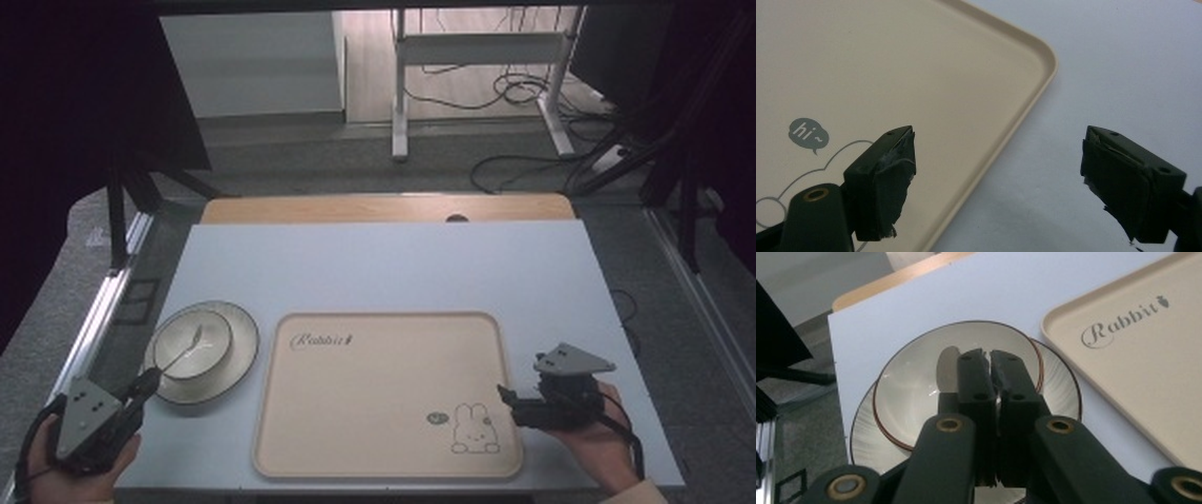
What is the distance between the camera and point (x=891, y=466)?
I'd say 23.6 centimeters.
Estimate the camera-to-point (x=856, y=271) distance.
Maybe 174.9 centimeters.
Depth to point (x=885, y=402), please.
About 21.7 centimeters.
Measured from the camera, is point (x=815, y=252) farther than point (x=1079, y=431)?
Yes.
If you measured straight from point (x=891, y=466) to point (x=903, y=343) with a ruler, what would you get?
About 17.8 centimeters.
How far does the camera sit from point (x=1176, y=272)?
It's about 35.5 centimeters away.
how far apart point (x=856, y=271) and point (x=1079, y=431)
Around 191.2 centimeters.
